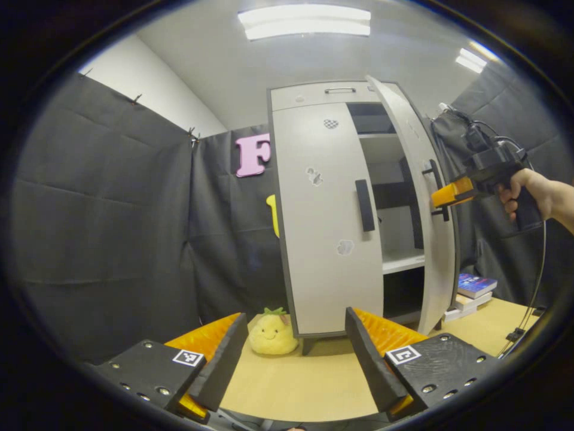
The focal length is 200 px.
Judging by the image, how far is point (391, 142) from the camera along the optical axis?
52.7 cm

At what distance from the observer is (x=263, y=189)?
42.97 inches

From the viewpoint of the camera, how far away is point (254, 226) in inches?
41.89

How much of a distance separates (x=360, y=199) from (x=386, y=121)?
15.27 inches

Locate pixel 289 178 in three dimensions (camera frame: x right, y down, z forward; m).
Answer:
(0.007, -0.113, 0.510)

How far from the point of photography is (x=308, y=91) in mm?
544

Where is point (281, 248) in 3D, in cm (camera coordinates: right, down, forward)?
(-1.4, 9.9, 49.6)

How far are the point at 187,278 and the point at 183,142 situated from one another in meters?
0.990

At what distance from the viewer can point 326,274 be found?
1.548 ft

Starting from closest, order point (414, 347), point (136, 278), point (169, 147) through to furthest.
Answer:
point (414, 347) < point (136, 278) < point (169, 147)

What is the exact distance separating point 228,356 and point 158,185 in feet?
3.458

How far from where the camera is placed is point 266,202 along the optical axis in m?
1.080

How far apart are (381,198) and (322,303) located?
1.626ft

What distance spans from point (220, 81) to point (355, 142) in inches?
91.35

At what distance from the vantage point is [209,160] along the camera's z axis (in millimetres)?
1144

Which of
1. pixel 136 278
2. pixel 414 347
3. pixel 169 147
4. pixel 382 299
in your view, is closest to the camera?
pixel 414 347

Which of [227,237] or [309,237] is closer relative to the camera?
[309,237]

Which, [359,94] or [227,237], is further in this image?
[227,237]

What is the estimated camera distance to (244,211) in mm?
1076

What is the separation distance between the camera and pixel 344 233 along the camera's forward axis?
1.562 ft

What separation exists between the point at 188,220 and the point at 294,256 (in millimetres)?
855

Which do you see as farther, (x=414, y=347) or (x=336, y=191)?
(x=336, y=191)

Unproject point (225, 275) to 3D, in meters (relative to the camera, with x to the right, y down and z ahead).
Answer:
(-0.361, 0.391, 1.029)
